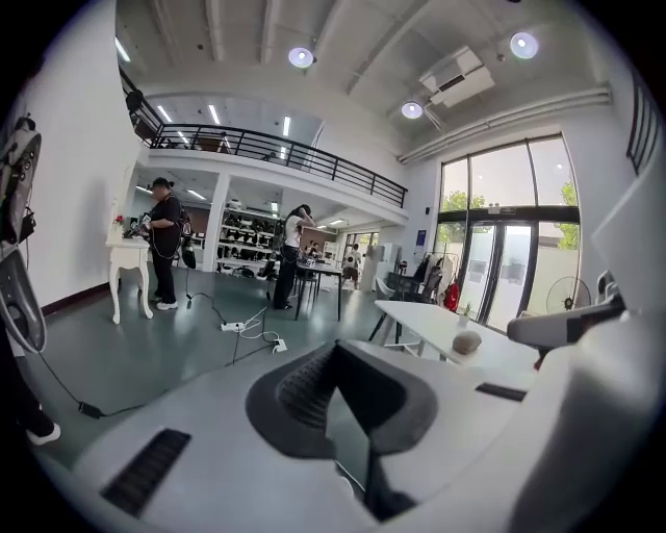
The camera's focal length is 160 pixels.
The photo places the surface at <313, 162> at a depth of 3.60 m.
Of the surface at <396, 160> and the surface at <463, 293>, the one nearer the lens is the surface at <463, 293>.
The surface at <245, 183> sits 3.67 m from the camera.
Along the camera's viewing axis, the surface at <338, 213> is 5.29 m out.
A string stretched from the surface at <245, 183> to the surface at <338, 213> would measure 3.09 m.
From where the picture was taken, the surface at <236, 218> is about 3.31 m away.
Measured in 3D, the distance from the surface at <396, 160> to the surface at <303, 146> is 3.24 m.
